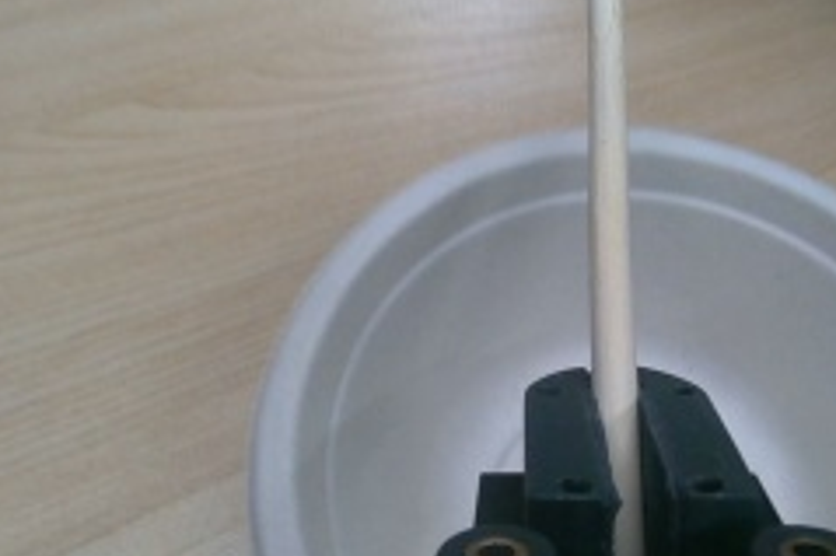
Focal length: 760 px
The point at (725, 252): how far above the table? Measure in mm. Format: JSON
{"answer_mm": 30}
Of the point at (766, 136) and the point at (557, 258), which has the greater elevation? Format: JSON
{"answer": "point at (557, 258)"}
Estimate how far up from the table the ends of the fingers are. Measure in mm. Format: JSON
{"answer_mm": 51}
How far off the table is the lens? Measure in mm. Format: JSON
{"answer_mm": 153}
